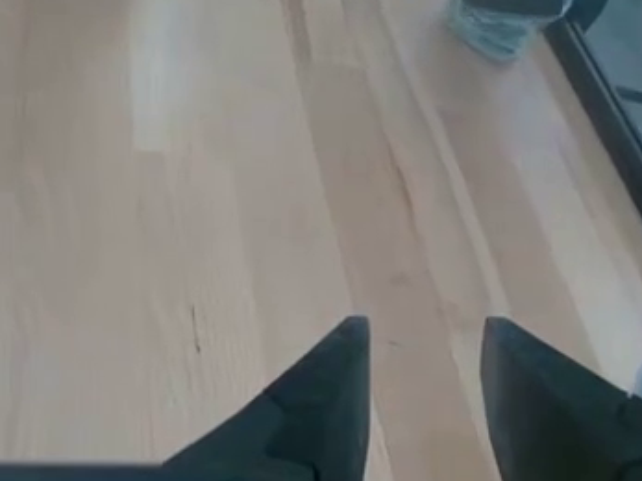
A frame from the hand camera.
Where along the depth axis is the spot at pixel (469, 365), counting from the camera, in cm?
29.0 centimeters
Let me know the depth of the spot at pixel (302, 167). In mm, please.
324 millimeters
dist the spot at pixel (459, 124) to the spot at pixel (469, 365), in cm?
17.3 centimeters
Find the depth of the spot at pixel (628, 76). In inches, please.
89.9 inches
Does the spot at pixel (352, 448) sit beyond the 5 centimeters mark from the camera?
Yes
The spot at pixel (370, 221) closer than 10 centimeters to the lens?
No
